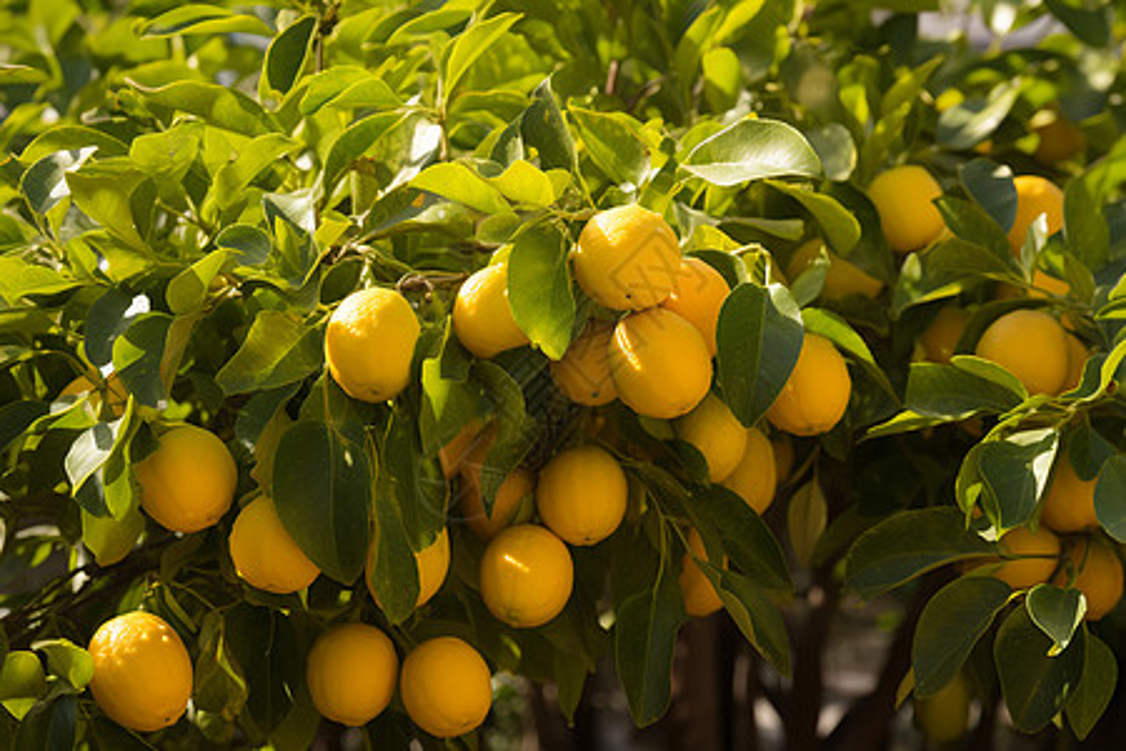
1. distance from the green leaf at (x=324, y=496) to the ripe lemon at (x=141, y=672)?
0.15 m
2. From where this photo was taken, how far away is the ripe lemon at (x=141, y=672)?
1.19 m
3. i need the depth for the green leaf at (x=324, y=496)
1.18 m
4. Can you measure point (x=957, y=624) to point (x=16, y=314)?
0.61 m
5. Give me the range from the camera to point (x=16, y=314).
1.26 m
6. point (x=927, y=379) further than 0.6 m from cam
yes
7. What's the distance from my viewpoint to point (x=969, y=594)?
1.28 m
